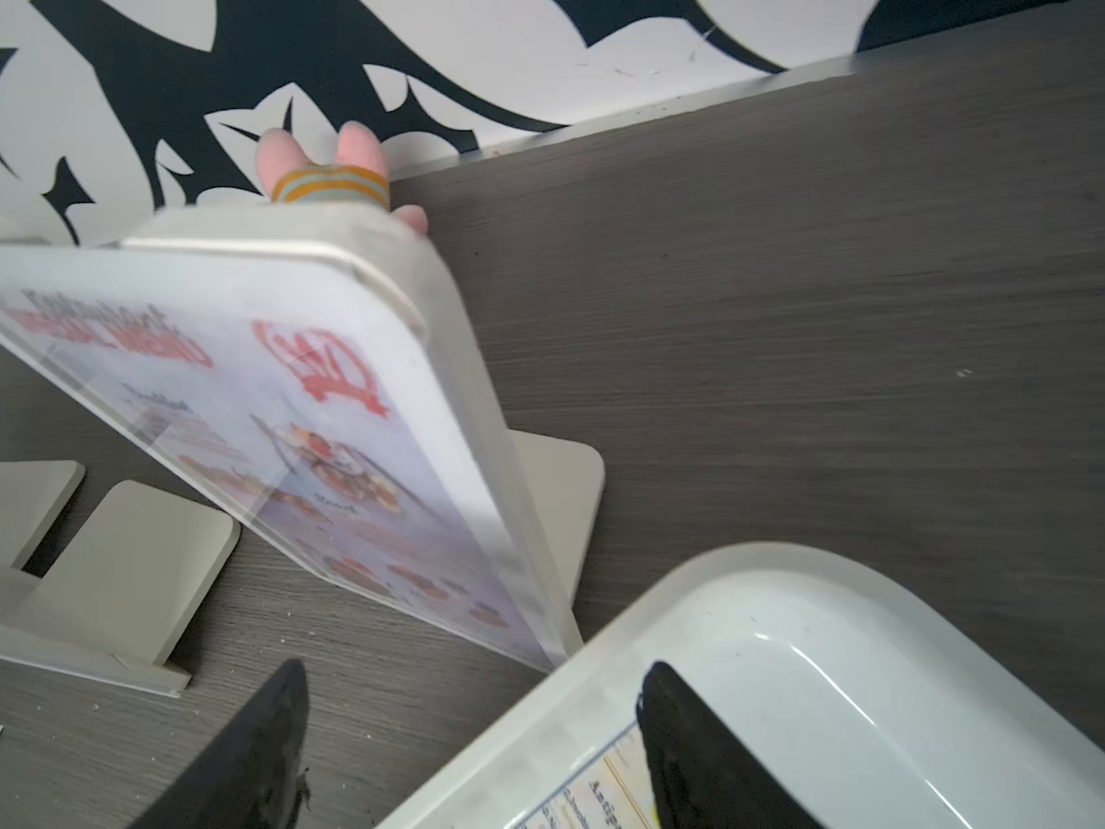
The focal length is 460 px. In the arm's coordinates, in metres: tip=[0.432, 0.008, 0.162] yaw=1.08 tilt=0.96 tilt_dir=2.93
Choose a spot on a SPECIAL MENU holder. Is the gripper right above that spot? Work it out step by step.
SPECIAL MENU holder: pixel (295, 401)
Spot straight below the gripper: (563, 673)
Offset right in the picture ≈ -0.026 m
Offset up in the picture ≈ 0.046 m
Picture right, in the arm's axes = (cos(yaw), sin(yaw)) = (cos(1.08), sin(1.08)) = (0.471, 0.882)
Picture up, in the arm's axes = (-sin(yaw), cos(yaw)) = (-0.882, 0.471)
Move = offset right * picture right + offset up * picture up = -0.026 * (0.471, 0.882) + 0.046 * (-0.882, 0.471) = (-0.053, -0.001) m
New position = tip + move = (0.432, 0.008) + (-0.053, -0.001) = (0.379, 0.007) m
Distance to move = sqrt((-0.053)^2 + (-0.001)^2) = 0.053 m
Lined up (within 0.02 m)? 0.053 >= 0.02, so no
